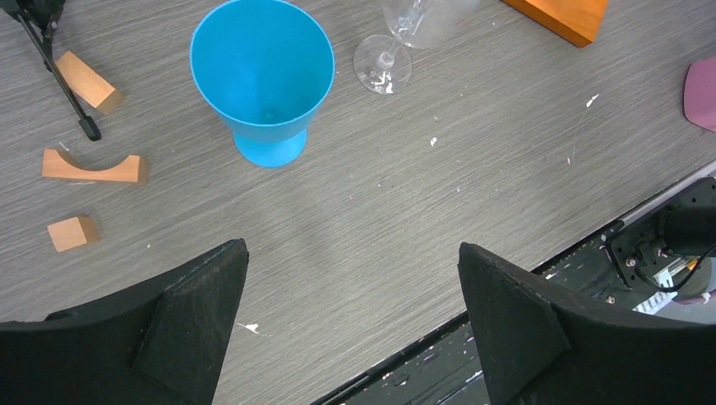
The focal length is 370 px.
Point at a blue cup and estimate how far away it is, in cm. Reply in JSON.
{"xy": [262, 59], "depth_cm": 28.1}
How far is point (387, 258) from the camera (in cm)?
39.9
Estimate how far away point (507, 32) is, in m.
0.448
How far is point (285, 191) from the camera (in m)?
0.379
